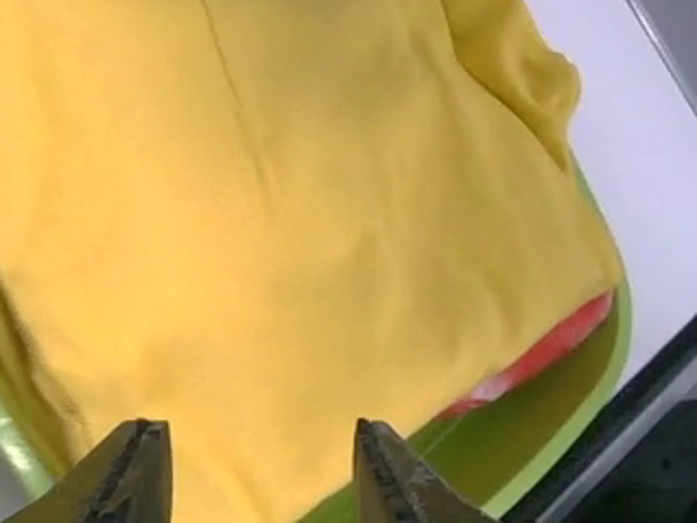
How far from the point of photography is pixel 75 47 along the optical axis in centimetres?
30.6

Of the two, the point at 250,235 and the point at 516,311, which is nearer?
the point at 250,235

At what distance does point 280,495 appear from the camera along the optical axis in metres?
0.309

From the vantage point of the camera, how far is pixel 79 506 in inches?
3.90

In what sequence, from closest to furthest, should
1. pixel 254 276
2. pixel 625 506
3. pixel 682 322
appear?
pixel 254 276 < pixel 625 506 < pixel 682 322

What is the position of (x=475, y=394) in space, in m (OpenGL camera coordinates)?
(0.049, -0.053, -0.375)

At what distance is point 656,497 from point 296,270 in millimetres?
243

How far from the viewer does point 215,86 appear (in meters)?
0.335

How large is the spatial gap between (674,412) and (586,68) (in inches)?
7.90

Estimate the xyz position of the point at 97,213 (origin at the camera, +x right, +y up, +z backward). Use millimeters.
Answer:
(-81, 15, -301)

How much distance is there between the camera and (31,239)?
0.287 meters

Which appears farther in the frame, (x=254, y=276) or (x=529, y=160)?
(x=529, y=160)

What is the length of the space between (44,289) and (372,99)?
0.496ft

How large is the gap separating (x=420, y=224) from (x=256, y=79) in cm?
8.3

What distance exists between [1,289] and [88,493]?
193mm

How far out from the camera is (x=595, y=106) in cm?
56.2

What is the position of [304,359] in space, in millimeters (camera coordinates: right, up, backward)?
(-16, -35, -329)

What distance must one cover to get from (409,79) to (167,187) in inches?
4.64

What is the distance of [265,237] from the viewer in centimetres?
33.4

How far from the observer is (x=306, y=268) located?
1.115 feet

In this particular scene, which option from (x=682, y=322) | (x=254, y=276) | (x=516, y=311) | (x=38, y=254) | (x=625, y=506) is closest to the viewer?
(x=38, y=254)

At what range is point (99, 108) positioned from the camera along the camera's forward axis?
307 millimetres

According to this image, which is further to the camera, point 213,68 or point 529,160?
point 529,160
